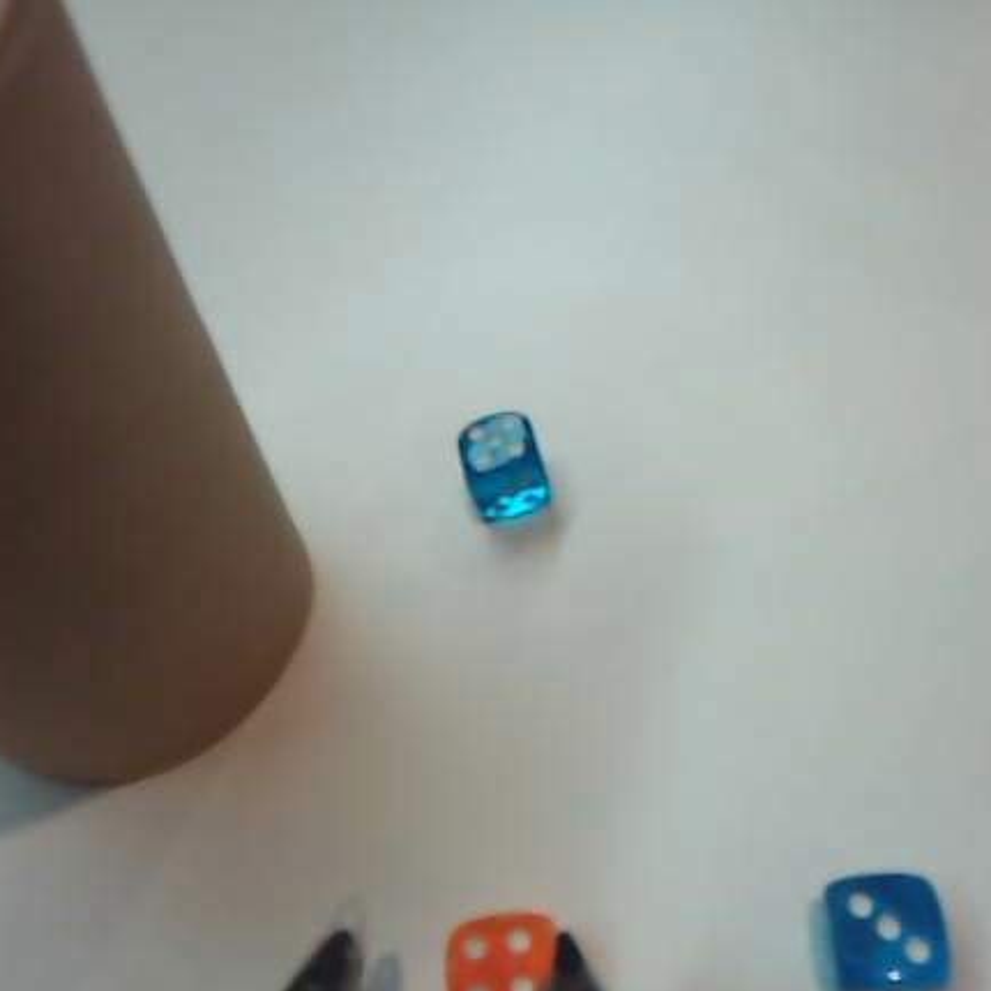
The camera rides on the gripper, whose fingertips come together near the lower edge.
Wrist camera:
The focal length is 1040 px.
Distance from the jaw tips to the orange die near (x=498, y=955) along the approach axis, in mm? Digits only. 14
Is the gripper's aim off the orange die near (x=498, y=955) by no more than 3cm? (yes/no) Yes.
